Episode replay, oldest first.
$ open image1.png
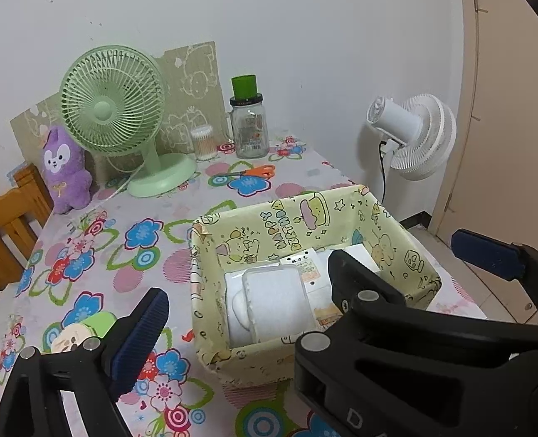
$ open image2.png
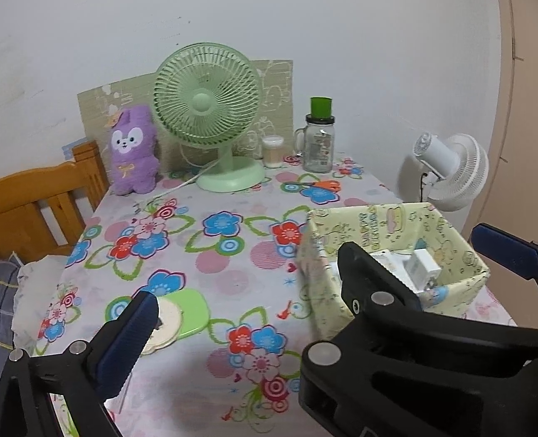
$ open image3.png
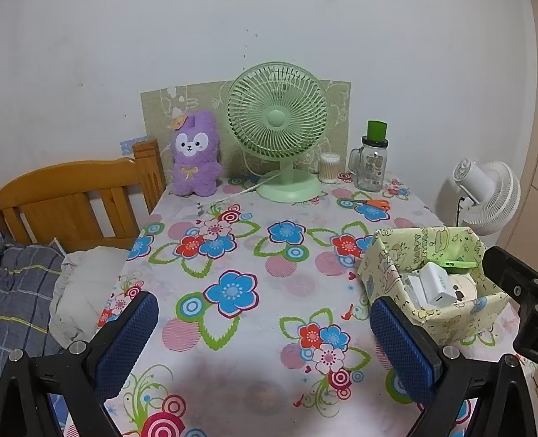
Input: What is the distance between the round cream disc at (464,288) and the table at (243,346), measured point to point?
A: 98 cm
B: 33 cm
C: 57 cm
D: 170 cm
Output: B
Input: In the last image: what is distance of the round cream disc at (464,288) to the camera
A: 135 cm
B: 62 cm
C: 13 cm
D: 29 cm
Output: D
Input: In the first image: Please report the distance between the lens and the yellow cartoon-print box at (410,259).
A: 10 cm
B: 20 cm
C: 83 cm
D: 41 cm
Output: B
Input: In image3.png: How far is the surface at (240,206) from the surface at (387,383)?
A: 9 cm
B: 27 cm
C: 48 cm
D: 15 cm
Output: C
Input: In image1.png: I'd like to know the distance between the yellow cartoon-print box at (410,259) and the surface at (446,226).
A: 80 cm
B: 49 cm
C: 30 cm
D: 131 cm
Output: D
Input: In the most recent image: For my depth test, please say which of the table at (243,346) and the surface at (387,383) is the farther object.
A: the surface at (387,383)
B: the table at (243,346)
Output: B
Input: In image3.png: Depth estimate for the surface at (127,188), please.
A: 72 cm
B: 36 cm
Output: A
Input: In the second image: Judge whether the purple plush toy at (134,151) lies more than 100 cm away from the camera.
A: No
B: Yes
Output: A
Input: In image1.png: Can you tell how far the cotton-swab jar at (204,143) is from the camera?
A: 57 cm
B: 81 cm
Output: A
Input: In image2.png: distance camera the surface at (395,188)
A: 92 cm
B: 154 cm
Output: A
